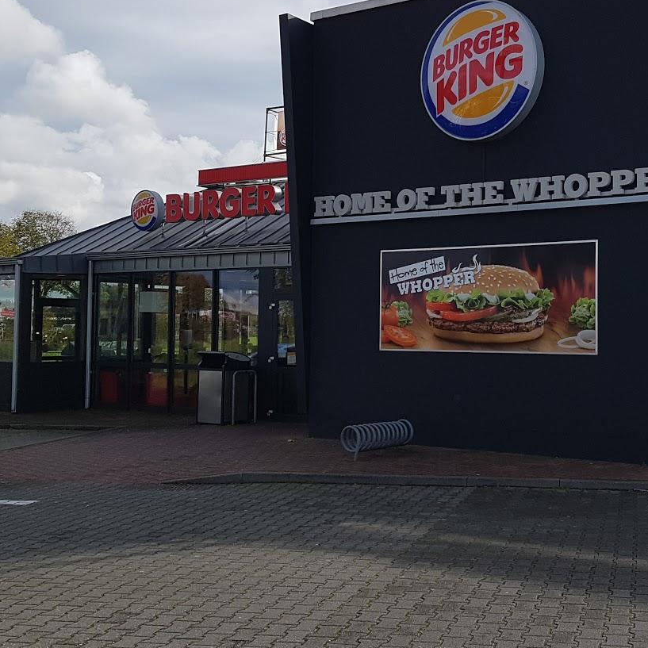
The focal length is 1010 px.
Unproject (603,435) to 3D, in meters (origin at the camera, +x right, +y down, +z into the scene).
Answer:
(3.52, 1.41, 12.77)

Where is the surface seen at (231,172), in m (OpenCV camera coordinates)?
(-1.84, -3.01, 19.95)

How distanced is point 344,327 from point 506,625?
9251 mm

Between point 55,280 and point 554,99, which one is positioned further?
point 55,280

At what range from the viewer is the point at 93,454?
14.3 metres

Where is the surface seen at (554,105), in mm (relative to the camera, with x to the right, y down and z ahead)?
(3031, -2874, 13128)

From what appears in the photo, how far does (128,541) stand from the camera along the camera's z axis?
28.6ft

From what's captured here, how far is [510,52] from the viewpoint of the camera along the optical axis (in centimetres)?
1340

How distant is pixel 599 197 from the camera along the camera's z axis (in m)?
12.7

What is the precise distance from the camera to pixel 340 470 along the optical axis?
1228 cm

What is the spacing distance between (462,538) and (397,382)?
19.7ft

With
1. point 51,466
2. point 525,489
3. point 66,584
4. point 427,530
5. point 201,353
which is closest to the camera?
point 66,584

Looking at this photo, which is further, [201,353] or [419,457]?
[201,353]

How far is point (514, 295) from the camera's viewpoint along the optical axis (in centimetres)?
1351

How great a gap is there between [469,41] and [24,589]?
9730mm

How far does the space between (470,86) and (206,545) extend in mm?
7898

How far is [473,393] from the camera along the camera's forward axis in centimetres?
1385

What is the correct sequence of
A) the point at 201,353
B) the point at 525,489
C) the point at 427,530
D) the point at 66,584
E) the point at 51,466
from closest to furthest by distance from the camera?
the point at 66,584 → the point at 427,530 → the point at 525,489 → the point at 51,466 → the point at 201,353

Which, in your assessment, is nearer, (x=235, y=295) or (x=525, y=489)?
(x=525, y=489)

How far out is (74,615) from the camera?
6386mm

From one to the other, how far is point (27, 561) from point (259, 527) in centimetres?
221

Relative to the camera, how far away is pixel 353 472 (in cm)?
1212

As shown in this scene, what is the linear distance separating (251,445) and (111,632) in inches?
342
